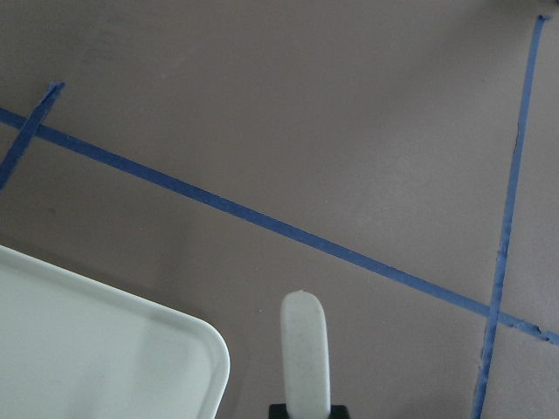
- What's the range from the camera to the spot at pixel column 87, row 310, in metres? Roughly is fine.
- Around 0.28 meters
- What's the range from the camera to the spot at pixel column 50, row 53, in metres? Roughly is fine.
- Around 0.31 meters
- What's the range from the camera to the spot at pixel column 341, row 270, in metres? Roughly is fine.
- Around 0.33 meters
